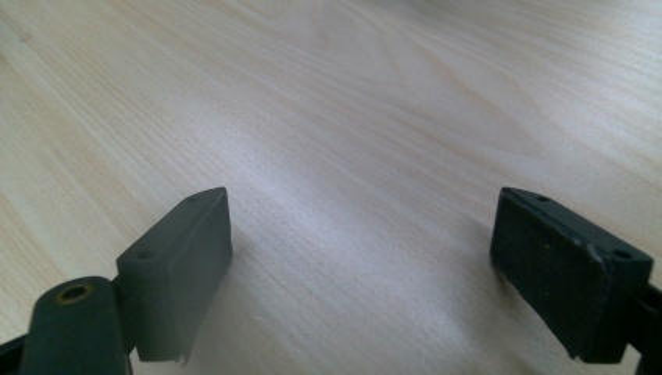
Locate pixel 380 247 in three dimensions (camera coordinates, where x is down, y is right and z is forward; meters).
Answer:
(0.019, 0.015, 0.105)

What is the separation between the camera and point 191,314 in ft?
0.231

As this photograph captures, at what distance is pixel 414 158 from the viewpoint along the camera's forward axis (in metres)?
0.120

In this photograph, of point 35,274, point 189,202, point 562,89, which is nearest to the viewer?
point 189,202

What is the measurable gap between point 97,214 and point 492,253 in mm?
126

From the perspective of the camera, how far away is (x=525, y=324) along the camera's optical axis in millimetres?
94

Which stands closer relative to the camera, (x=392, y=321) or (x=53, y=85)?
(x=392, y=321)

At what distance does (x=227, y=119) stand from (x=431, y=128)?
77mm

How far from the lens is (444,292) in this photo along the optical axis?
98 mm

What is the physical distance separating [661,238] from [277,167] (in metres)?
0.125

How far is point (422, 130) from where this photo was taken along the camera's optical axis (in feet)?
0.413

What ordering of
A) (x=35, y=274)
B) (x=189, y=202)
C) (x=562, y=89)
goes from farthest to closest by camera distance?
1. (x=562, y=89)
2. (x=35, y=274)
3. (x=189, y=202)

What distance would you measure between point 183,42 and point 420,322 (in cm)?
14.8

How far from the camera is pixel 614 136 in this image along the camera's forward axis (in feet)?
0.407

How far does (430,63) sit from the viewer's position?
14.3cm

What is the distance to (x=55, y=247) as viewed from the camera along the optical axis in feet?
0.347

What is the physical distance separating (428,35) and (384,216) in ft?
0.301

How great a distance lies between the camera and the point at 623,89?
13.5 centimetres

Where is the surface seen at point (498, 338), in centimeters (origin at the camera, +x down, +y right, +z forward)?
(4.1, 4.6, 9.2)

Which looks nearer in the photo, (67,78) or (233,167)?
(233,167)

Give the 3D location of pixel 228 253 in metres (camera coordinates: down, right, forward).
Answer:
(0.020, -0.031, 0.103)

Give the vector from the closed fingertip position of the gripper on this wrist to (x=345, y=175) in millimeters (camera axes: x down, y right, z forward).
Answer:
(-10, -4, 5)

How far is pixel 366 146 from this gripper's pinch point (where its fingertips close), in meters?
0.024

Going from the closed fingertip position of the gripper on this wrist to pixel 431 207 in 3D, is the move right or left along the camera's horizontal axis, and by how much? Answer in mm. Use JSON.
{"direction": "right", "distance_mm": 24}

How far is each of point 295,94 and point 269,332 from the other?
87 millimetres

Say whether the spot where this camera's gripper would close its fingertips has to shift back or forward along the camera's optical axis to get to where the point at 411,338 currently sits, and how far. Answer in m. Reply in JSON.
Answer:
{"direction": "back", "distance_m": 0.020}
